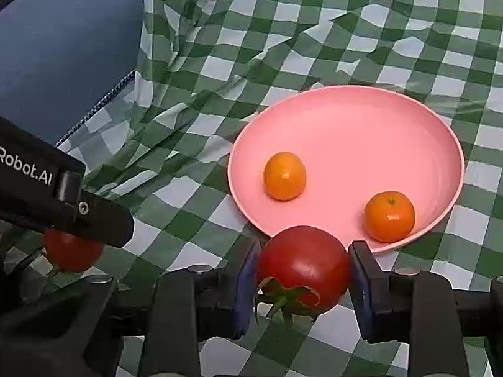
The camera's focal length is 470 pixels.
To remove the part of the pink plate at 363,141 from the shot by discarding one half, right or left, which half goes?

right

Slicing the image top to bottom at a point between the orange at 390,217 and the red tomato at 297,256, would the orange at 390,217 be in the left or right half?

right

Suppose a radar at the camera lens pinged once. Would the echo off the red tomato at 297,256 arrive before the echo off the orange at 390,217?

yes

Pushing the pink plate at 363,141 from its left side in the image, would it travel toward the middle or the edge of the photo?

the edge

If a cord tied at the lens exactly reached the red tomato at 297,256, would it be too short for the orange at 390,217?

yes

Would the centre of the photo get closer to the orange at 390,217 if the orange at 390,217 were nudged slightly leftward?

yes

